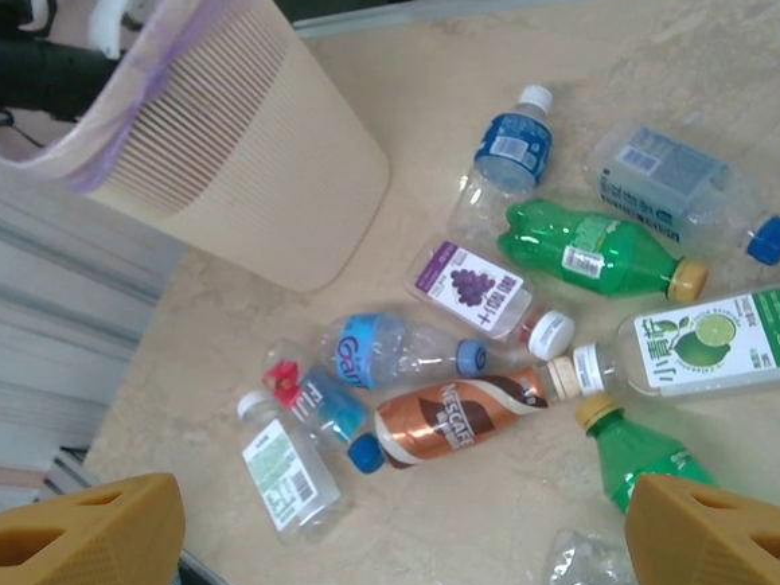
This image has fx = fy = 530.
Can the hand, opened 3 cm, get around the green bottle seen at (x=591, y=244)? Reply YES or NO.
NO
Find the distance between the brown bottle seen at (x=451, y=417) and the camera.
The depth is 41.0 cm.
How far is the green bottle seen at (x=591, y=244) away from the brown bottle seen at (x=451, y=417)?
Just about 16.9 cm.
